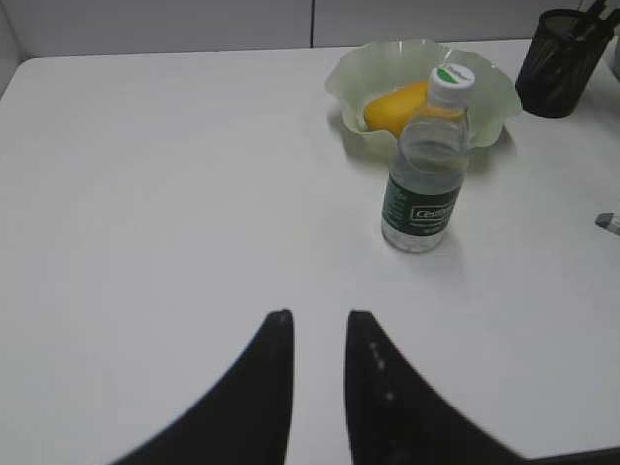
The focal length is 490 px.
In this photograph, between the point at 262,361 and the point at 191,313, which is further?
the point at 191,313

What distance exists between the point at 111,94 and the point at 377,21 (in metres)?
0.373

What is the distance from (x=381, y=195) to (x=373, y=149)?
6.8 centimetres

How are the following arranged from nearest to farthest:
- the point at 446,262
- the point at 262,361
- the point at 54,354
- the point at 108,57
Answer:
the point at 262,361 → the point at 54,354 → the point at 446,262 → the point at 108,57

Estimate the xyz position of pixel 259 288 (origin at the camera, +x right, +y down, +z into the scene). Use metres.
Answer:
(-0.043, 0.048, 0.420)

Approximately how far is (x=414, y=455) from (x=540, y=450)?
0.334 metres

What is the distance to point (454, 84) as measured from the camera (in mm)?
332

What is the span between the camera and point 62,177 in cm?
50.2

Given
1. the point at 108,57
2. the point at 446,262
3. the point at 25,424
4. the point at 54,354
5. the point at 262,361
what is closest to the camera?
the point at 262,361

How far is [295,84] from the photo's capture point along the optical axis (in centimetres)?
63.2

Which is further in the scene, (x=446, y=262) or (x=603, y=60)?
(x=603, y=60)

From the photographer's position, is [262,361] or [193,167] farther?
[193,167]

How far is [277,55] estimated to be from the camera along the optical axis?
68.0 centimetres

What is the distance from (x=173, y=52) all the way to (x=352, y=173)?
339 mm

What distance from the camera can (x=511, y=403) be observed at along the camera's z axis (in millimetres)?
362

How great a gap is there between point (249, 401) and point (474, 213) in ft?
1.462

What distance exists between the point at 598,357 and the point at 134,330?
0.364 metres

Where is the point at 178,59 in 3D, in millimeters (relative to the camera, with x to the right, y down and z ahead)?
(-180, -236, 662)

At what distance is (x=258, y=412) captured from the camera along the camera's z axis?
76 millimetres

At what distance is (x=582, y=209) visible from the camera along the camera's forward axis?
0.496m

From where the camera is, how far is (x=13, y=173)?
0.504 meters

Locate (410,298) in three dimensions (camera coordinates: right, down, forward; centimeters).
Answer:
(8.5, 5.6, 41.8)

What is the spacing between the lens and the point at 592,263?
0.451 m
